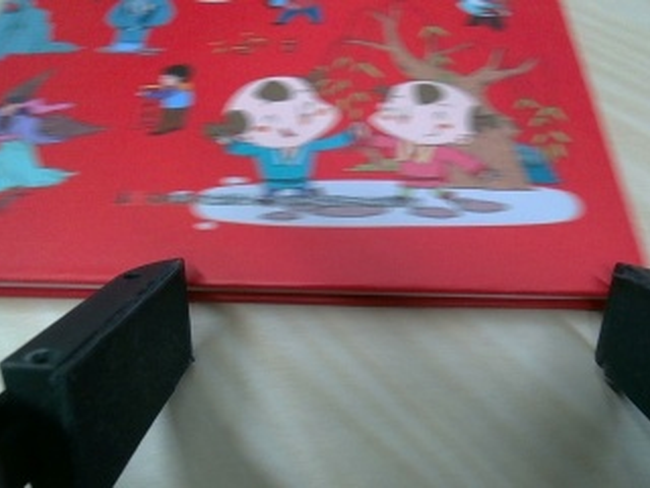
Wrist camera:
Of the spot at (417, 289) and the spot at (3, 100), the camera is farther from the spot at (3, 100).
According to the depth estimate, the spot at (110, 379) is 62 mm from the camera.
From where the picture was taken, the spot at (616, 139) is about 120 mm away.
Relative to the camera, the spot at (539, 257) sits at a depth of 87 mm.
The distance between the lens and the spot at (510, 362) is 93 mm.
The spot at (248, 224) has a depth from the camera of 94 mm.
